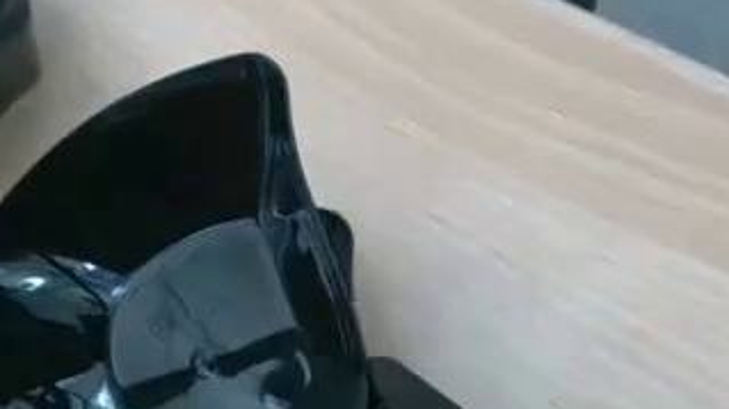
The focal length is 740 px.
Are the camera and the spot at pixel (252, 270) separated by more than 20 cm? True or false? False.
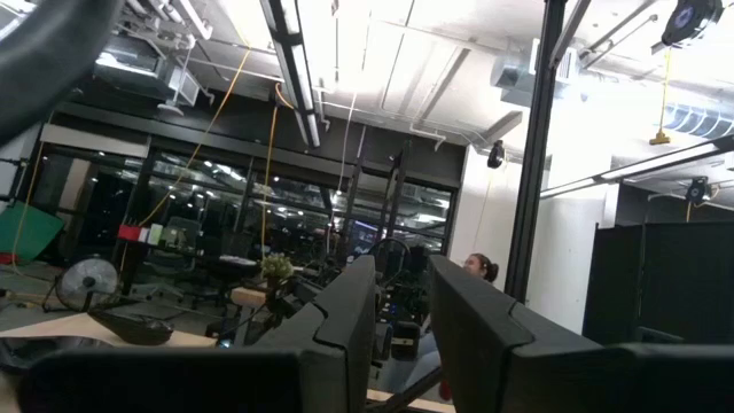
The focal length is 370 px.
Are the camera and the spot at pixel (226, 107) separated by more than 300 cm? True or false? True.
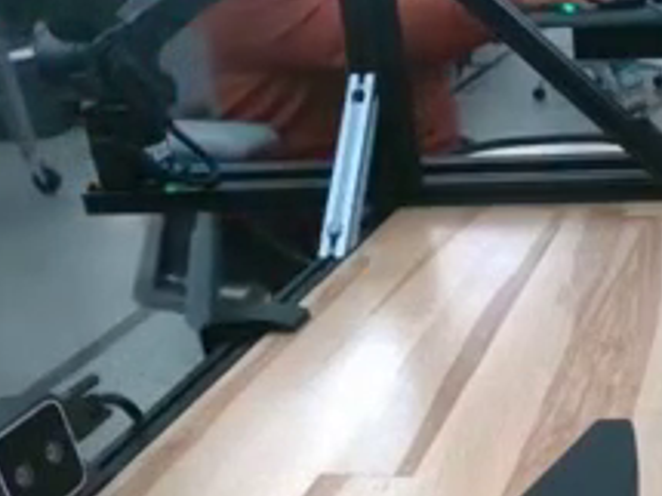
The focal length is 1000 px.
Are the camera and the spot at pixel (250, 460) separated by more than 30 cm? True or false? True.
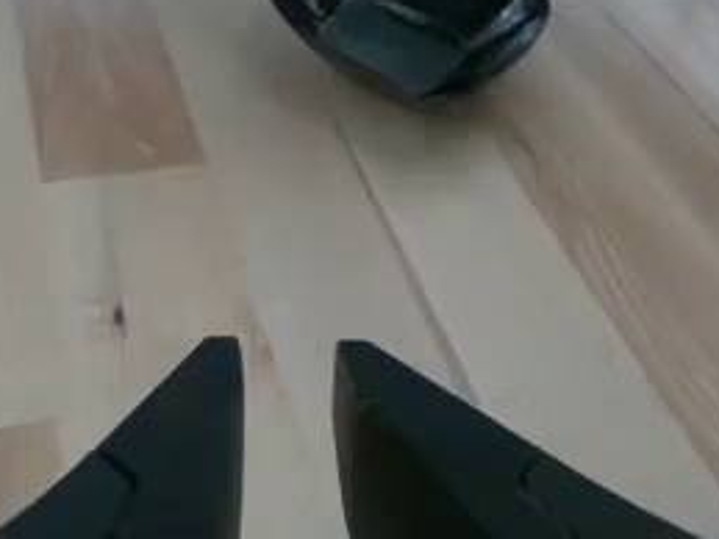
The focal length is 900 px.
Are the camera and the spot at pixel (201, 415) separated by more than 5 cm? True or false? True.
